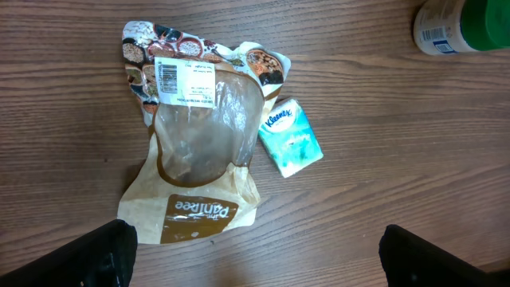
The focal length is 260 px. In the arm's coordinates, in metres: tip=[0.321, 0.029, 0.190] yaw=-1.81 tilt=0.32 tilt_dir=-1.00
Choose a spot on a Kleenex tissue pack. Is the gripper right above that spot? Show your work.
Kleenex tissue pack: pixel (285, 132)
Going straight down, the gripper lands at: (218, 143)
Gap right in the picture ≈ 0.072 m
Gap up in the picture ≈ 0.005 m
Picture right, in the arm's axes = (cos(yaw), sin(yaw)) = (cos(-1.81), sin(-1.81)) = (-0.237, -0.972)
Picture up, in the arm's axes = (-sin(yaw), cos(yaw)) = (0.972, -0.237)
Move = gap right × picture right + gap up × picture up = 0.072 × (-0.237, -0.972) + 0.005 × (0.972, -0.237) = (-0.012, -0.071) m
New position = tip + move = (0.321, 0.029) + (-0.012, -0.071) = (0.309, -0.042) m
Distance to move = √((-0.012)² + (-0.071)²) = 0.072 m
Lined up (within 0.02 m)? 0.072 ≥ 0.02, so no
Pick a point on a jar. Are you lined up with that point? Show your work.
Jar: pixel (460, 26)
Going straight down, the gripper lands at: (218, 143)
Gap right in the picture ≈ 0.237 m
Gap up in the picture ≈ 0.112 m
Picture right, in the arm's axes = (cos(yaw), sin(yaw)) = (cos(-1.81), sin(-1.81)) = (-0.237, -0.972)
Picture up, in the arm's axes = (-sin(yaw), cos(yaw)) = (0.972, -0.237)
Move = gap right × picture right + gap up × picture up = 0.237 × (-0.237, -0.972) + 0.112 × (0.972, -0.237) = (0.053, -0.257) m
New position = tip + move = (0.321, 0.029) + (0.053, -0.257) = (0.374, -0.228) m
Distance to move = √(0.053² + (-0.257)²) = 0.262 m
Lined up (within 0.02 m)? 0.262 ≥ 0.02, so no
